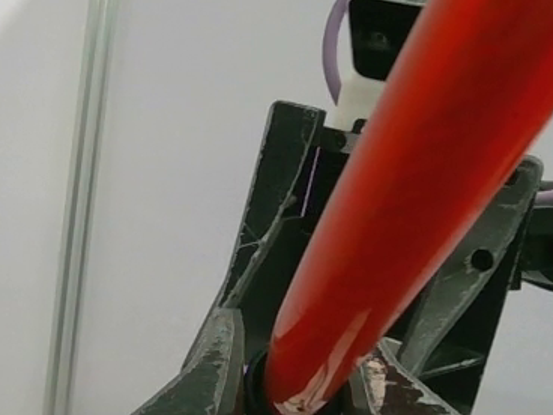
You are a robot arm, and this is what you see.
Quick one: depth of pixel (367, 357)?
Roughly 0.105 m
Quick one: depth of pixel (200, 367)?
Roughly 0.105 m
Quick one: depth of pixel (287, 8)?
Roughly 0.868 m
